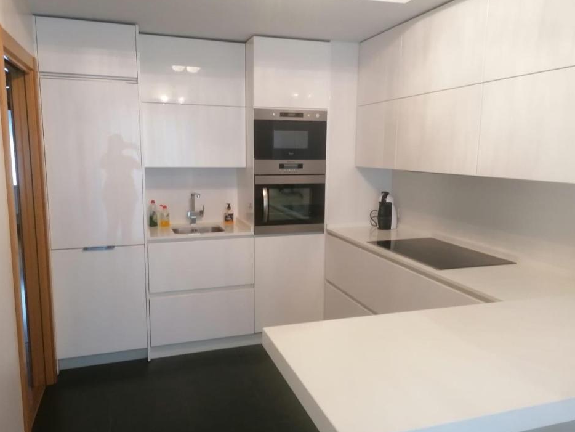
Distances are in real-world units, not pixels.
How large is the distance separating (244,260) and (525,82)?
85.0 inches

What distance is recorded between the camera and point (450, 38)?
2423 mm

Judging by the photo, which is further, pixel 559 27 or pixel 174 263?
pixel 174 263

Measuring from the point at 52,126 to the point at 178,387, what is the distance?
1.89 m

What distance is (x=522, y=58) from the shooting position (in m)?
1.97

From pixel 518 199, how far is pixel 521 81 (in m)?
0.74

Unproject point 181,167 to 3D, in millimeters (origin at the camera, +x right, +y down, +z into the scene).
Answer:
(-883, -399, 3598)

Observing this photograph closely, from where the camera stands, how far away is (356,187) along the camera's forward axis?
11.6 feet

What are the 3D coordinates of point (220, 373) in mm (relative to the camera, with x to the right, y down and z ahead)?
(-476, 1112, 3048)

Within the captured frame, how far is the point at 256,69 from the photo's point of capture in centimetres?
315

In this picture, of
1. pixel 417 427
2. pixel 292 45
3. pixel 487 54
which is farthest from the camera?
pixel 292 45

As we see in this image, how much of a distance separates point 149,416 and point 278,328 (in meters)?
1.72

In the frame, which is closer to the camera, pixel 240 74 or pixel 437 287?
pixel 437 287

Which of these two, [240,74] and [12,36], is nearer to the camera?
[12,36]

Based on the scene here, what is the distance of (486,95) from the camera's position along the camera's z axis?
7.14ft

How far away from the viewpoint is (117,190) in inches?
117

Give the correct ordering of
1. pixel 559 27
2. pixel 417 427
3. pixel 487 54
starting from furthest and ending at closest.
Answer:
pixel 487 54
pixel 559 27
pixel 417 427

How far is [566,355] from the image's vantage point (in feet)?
3.64

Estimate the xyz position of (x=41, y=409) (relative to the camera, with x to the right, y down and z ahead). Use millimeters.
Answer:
(-1490, 1171, 2609)

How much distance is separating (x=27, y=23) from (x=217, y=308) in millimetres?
2220

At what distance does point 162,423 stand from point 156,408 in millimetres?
162

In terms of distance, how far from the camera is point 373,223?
11.7 feet

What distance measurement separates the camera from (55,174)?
2829 mm
